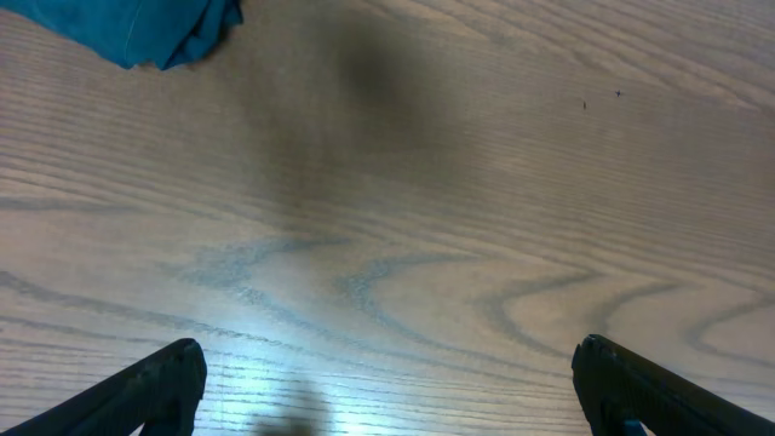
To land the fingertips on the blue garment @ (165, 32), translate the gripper 0.14m left, 0.07m up and 0.20m forward.
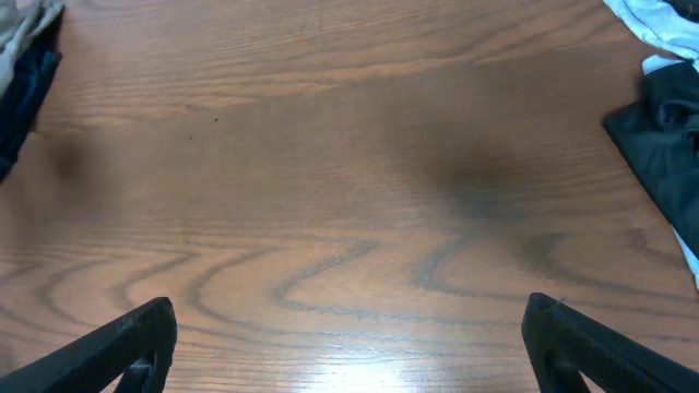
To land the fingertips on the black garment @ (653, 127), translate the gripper 0.25m right, 0.00m up and 0.21m forward.
